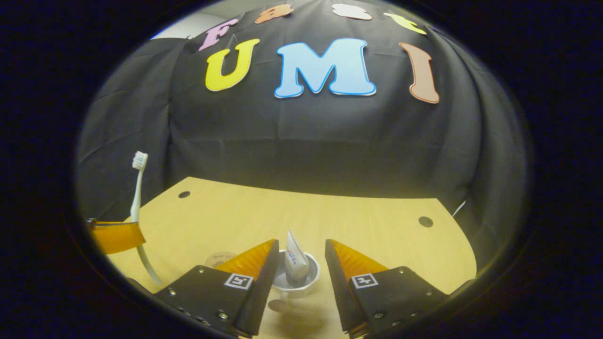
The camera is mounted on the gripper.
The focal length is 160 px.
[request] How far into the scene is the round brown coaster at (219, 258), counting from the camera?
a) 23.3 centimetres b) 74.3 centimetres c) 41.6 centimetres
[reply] a)
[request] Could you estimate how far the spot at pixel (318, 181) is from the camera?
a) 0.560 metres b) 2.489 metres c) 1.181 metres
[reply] a)
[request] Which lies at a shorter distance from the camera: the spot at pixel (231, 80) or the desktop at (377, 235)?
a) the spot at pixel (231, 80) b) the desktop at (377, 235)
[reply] b)
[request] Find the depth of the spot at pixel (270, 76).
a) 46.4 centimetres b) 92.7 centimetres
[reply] a)
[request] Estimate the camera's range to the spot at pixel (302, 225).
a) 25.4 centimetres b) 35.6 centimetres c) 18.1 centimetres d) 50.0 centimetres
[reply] b)
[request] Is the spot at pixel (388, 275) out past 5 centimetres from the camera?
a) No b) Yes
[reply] b)
